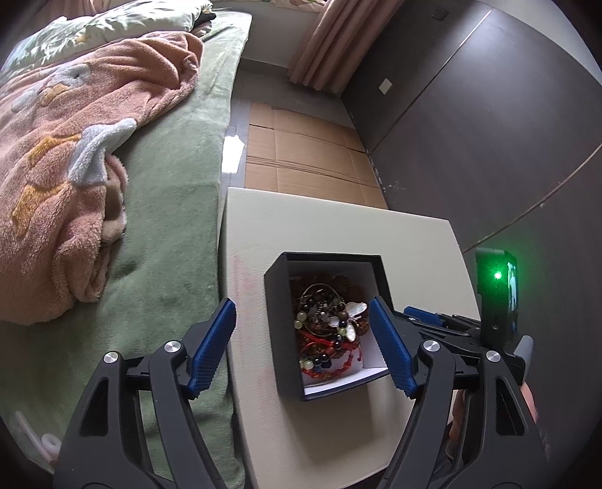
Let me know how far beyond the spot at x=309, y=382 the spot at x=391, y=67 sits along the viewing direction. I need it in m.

0.831 m.

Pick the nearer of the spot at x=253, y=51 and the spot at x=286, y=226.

The spot at x=286, y=226.

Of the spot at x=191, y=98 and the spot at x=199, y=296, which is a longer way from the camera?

The spot at x=191, y=98.

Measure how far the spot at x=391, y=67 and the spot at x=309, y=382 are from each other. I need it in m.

1.531 m.

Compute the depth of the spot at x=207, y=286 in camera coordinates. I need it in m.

0.209 m.

